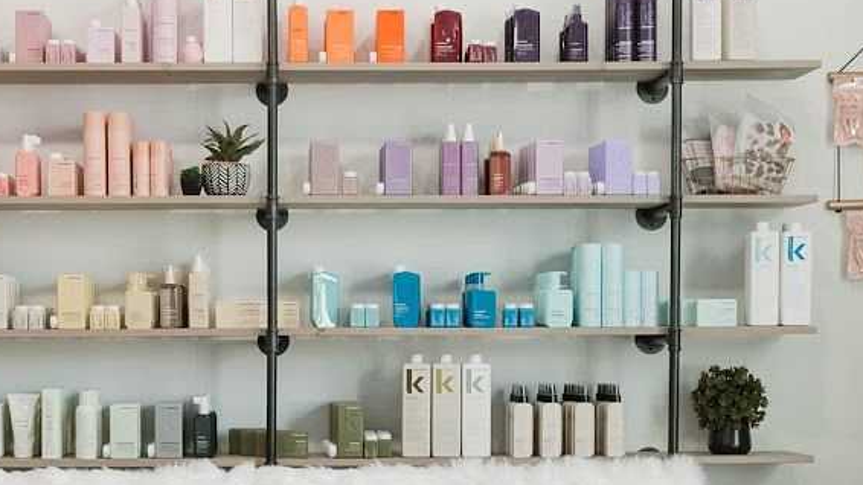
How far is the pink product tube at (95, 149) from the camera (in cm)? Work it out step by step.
Endpoints: (94, 111), (93, 197)
Actual span: about 24.0 cm
Span in the image = sqrt((94 - 93)^2 + (197 - 111)^2) = 86 px
Focal length: about 1400 px
Depth = focal length * actual span / span in the image = 1400 * 24.0 / 86 = 390.7 cm
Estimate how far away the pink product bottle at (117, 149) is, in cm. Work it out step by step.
Endpoints: (119, 111), (119, 197)
Actual span: about 23.7 cm
Span in the image = 197 - 111 = 86 px
Depth = focal length * actual span / span in the image = 1400 * 23.7 / 86 = 385.8 cm
